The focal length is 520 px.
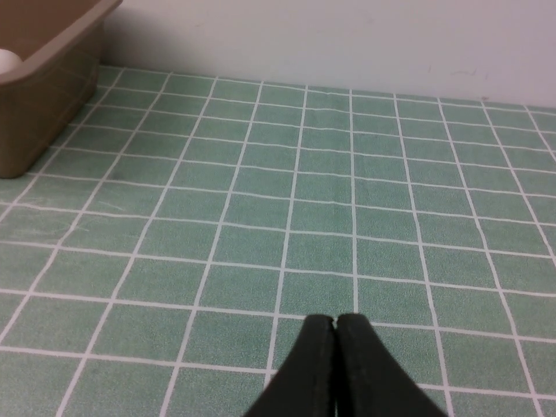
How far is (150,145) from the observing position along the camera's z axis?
1.530ft

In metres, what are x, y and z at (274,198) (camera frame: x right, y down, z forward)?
(-0.003, -0.008, 0.412)

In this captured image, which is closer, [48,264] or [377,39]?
[48,264]

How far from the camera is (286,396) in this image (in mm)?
81

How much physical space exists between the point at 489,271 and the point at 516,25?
1.001ft

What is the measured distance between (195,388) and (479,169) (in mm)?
319

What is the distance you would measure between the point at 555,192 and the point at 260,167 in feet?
0.83

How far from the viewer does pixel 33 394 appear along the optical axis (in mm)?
271

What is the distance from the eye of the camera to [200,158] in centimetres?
45.3

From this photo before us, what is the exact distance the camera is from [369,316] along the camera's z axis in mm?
319

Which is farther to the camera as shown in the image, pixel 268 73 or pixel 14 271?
pixel 268 73

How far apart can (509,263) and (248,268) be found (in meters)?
0.18

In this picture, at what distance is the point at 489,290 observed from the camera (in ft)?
1.12

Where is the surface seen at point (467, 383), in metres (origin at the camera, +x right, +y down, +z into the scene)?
(0.104, 0.097, 0.282)

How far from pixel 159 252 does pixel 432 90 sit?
37.2cm

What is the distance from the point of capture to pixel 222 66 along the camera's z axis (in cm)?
58.3

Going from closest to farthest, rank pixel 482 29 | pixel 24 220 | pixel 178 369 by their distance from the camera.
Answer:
pixel 178 369 < pixel 24 220 < pixel 482 29

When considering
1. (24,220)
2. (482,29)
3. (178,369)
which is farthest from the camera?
(482,29)

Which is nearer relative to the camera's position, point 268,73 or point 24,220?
point 24,220

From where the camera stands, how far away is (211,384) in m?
0.28

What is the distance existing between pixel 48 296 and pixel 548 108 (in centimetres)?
53.2

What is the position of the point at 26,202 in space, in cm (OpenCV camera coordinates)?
(-17.9, -0.4, 39.4)

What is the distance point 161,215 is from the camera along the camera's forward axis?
39.0 cm
